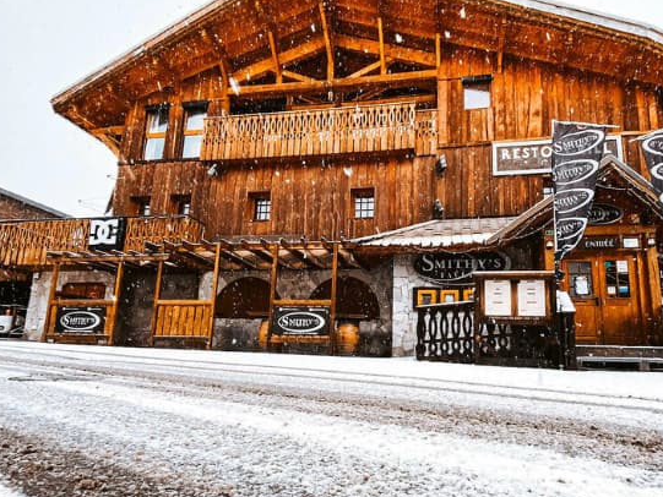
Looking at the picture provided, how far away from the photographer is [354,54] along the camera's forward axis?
49.4ft

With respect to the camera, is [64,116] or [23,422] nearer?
[23,422]

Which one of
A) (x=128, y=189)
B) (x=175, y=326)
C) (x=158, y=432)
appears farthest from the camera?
(x=128, y=189)

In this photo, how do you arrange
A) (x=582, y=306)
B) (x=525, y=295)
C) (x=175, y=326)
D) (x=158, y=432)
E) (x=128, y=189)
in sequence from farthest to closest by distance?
(x=128, y=189) > (x=175, y=326) > (x=582, y=306) > (x=525, y=295) > (x=158, y=432)

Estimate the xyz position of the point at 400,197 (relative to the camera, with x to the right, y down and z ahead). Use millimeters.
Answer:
(1898, -1421, 12997)

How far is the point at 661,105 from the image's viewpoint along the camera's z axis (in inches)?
482

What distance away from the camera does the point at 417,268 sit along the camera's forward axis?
10986 mm

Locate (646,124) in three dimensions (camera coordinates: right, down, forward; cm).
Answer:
(767, -304, 1164)

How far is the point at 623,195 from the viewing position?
9602mm

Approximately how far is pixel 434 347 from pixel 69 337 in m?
10.3

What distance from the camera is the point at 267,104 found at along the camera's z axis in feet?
51.1

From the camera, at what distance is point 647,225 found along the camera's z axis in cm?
967

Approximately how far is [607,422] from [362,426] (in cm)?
102

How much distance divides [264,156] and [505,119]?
675 centimetres

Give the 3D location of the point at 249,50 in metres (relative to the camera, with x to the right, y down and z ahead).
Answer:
(-2.65, -6.37, 14.74)

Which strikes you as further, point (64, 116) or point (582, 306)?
point (64, 116)

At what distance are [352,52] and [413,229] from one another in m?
6.74

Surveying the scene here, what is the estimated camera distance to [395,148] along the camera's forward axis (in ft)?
41.6

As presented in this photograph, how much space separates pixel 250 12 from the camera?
13.6 m

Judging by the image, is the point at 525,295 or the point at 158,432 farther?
the point at 525,295

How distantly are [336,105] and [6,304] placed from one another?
18.3 meters

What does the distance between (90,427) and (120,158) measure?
15.9 meters

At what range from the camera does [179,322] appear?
39.1ft
